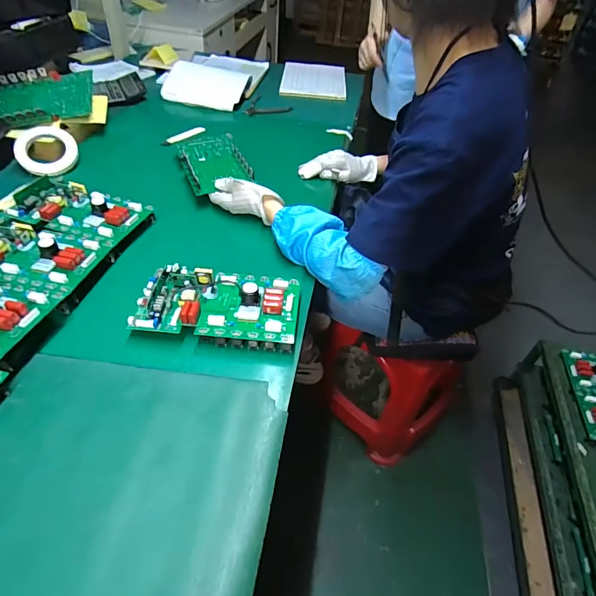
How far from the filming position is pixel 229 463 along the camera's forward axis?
1.443 ft

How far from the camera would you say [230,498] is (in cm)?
41.6

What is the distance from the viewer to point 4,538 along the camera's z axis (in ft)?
1.24

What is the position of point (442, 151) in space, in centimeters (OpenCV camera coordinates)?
(18.9, -19.2, 51.8)

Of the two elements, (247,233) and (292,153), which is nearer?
(247,233)

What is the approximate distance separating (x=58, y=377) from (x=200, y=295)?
8.10 inches

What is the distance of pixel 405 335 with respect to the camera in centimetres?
83.2

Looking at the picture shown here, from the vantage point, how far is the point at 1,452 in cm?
43.3

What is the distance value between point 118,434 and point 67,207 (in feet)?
1.45

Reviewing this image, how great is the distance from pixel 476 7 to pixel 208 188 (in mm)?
503

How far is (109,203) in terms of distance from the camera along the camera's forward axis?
0.69 meters

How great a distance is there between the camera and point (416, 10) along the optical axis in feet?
1.66

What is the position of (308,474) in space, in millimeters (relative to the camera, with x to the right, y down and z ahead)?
(30, 492, 1099)

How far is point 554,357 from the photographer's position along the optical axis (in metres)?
1.00

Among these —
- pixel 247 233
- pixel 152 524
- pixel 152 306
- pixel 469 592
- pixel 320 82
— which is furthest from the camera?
pixel 320 82

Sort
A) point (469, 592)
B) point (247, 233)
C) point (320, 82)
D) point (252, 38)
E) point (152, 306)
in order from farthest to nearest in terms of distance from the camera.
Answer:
point (252, 38)
point (320, 82)
point (469, 592)
point (247, 233)
point (152, 306)

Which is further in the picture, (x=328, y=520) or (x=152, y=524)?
(x=328, y=520)

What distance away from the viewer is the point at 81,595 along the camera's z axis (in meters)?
0.35

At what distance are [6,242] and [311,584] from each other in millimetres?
954

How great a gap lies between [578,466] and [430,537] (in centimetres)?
41.5

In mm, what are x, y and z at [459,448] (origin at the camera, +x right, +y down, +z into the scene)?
(486, 453, 1189)

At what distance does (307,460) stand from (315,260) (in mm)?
722
